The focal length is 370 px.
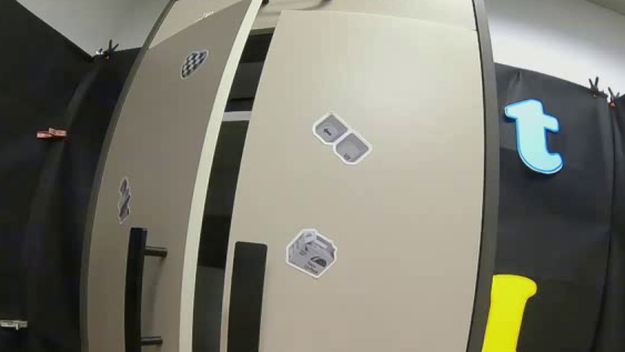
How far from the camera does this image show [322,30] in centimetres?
47.2

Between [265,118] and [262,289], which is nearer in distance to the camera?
[262,289]

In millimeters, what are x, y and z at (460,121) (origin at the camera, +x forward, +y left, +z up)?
(391, -171, 79)

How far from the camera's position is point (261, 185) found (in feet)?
1.352

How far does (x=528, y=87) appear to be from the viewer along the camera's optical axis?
1112mm

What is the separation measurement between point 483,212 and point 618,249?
929 mm

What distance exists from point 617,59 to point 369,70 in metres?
1.642

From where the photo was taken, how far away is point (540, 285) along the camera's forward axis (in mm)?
889

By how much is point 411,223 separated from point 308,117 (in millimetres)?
189

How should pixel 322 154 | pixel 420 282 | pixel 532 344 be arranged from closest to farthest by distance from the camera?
pixel 420 282 < pixel 322 154 < pixel 532 344

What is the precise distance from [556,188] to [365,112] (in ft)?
3.026

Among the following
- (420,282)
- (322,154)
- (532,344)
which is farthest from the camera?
(532,344)

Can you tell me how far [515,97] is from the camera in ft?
3.646

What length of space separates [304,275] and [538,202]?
95.1cm

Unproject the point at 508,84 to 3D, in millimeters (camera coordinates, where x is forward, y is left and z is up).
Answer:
(1136, -706, 421)

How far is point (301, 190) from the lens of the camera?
1.317 feet

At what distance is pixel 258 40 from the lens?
1.789ft

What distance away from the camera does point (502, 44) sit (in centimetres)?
124.4

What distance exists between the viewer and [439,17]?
1.496 ft

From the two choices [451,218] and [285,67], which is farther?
[285,67]

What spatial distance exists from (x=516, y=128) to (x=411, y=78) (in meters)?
0.870

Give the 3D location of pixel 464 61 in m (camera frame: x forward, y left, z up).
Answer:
(0.413, -0.190, 0.179)

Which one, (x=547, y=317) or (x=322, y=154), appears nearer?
(x=322, y=154)
